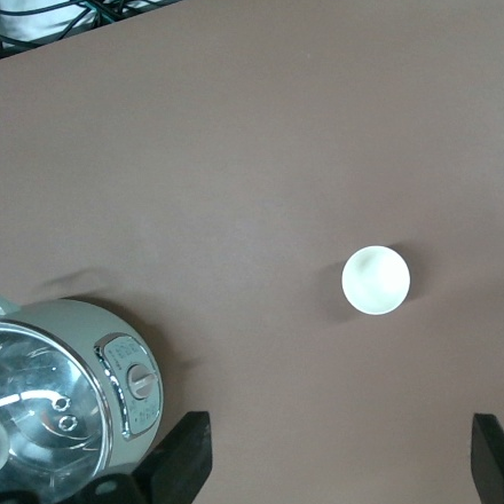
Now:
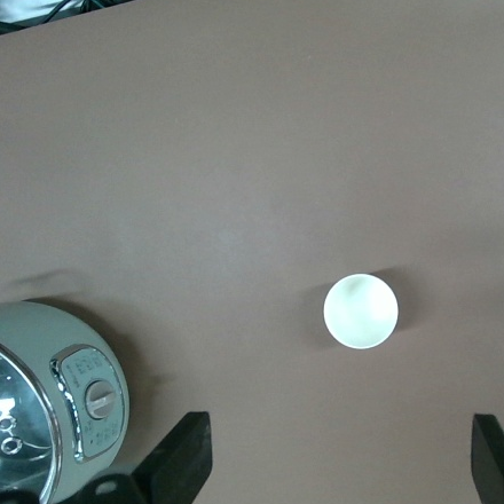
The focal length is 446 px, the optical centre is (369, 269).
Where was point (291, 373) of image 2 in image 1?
[312, 348]
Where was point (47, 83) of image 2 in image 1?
[65, 94]
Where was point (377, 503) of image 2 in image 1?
[401, 463]
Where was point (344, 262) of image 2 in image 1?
[354, 241]
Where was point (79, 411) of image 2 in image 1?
[124, 392]
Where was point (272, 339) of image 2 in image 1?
[292, 318]
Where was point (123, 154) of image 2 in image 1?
[140, 155]
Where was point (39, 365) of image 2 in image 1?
[85, 352]
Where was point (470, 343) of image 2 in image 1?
[475, 306]
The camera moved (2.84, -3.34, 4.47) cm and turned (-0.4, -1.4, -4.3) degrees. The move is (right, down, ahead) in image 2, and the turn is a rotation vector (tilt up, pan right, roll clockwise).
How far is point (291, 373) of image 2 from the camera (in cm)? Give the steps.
Same point in image 1: (312, 348)
Lens distortion: small
With the camera's turn undone = (312, 348) rotated by (0.4, 1.4, 4.3) degrees = (317, 340)
Parallax in y = 340 − 373 = -33 px
Pixels from centre = 340 − 269 = 71 px
Depth = (focal length × move down − pixels from centre × move ahead) / parallax = (446 × (-3.34) − 71 × 4.47) / (-33) = (-1489.64 − 317.37) / (-33) = -1807.01 / (-33) = 54.8 cm
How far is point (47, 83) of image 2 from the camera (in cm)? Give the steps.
Same point in image 1: (65, 94)
Lens distortion: small
With the camera's turn undone = (65, 94) rotated by (0.4, 1.4, 4.3) degrees = (94, 72)
Parallax in x = 94 − 47 = 47 px
Pixels from centre = 94 − 369 = -275 px
Depth = (focal length × move right − pixels from centre × move ahead) / parallax = (446 × 2.84 − (-275) × 4.47) / 47 = (1266.64 − (-1229.25)) / 47 = 2495.89 / 47 = 53.1 cm
